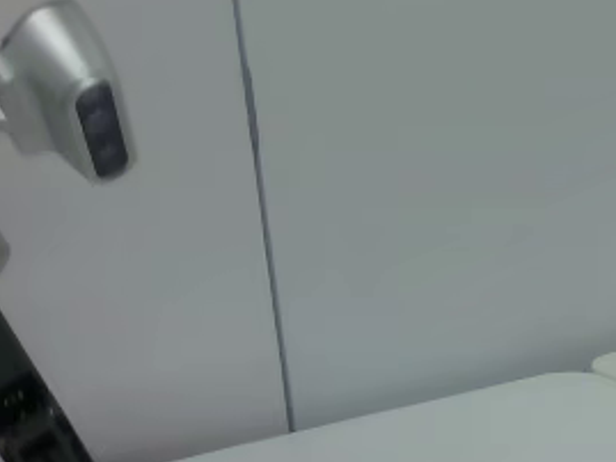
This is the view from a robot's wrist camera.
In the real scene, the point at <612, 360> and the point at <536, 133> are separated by 0.160 metres, point to point.
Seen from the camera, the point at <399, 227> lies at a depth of 0.887 metres.
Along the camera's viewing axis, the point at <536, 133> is 0.913 metres out.
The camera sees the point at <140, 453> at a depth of 0.845 metres.
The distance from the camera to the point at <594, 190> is 0.934 metres.
